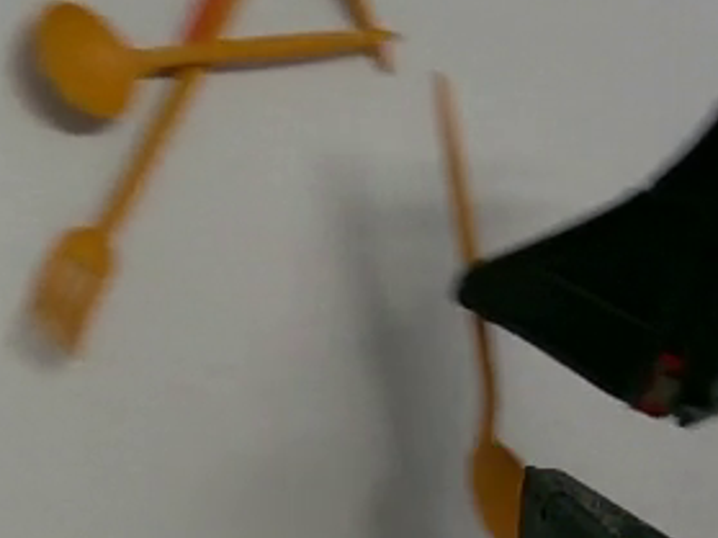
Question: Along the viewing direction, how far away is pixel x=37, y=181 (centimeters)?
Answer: 32.3 cm

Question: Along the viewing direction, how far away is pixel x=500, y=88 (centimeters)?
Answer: 49.5 cm

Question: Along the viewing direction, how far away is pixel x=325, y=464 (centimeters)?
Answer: 38.7 cm

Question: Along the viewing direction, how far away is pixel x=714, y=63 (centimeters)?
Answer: 64.0 cm

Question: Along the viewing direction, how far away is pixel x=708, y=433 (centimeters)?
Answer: 58.2 cm

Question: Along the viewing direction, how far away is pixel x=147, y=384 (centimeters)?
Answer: 33.9 cm

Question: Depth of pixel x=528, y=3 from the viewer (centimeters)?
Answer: 51.9 cm

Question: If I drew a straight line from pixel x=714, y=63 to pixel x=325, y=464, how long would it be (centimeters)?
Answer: 39.2 cm

